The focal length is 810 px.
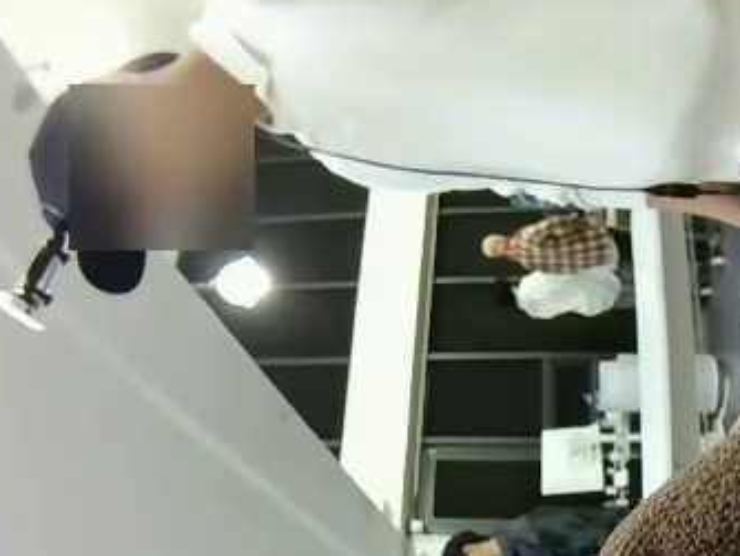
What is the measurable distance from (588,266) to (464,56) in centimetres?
433.8

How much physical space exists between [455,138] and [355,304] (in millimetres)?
5934

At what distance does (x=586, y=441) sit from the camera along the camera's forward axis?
509.7cm

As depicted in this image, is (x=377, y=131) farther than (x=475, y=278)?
No

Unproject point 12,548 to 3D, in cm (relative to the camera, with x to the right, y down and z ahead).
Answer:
(-106.8, 74.9, 212.9)

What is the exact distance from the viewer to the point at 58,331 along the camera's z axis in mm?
2506

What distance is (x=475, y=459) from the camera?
652.4 centimetres

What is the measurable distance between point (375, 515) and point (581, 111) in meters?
5.138

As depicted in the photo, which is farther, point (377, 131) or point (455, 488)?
point (455, 488)

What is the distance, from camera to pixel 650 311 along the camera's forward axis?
2201mm

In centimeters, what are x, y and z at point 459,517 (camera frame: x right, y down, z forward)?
(71.5, 193.9, 635.1)

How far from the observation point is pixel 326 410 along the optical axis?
6.477m

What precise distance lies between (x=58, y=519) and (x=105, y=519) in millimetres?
270

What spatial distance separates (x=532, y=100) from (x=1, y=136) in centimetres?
205.2

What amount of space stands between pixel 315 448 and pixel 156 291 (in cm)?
179.7

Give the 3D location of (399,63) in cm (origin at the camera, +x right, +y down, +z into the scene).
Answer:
(2.5, -20.3, 74.7)

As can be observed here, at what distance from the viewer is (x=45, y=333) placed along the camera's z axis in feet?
8.004

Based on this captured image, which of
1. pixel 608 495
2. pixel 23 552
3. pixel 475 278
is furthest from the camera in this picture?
pixel 475 278

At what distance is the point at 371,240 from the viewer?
6.936 metres

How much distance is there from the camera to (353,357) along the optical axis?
21.537ft

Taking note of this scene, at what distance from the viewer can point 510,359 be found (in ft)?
22.098

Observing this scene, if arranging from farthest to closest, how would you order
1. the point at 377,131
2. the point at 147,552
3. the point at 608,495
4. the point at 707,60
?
the point at 608,495, the point at 147,552, the point at 377,131, the point at 707,60

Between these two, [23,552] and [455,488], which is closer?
[23,552]
